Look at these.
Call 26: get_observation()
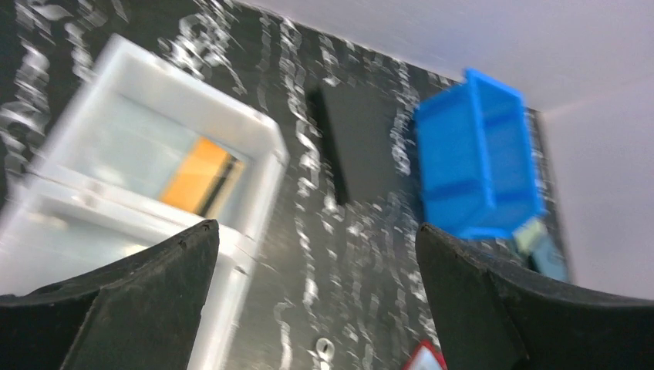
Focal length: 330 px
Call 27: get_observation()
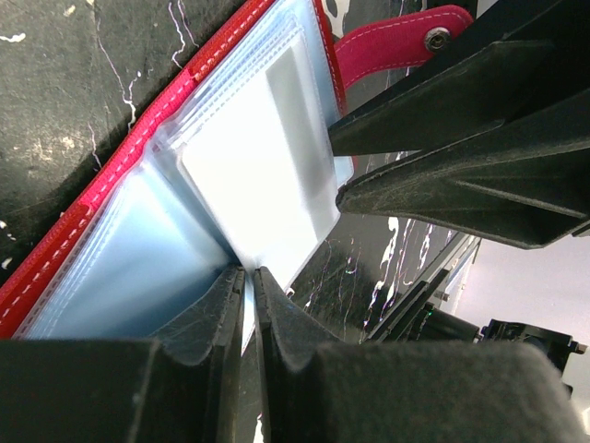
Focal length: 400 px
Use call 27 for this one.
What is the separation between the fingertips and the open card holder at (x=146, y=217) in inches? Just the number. 2
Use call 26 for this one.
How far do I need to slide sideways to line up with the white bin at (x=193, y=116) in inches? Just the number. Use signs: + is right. -5
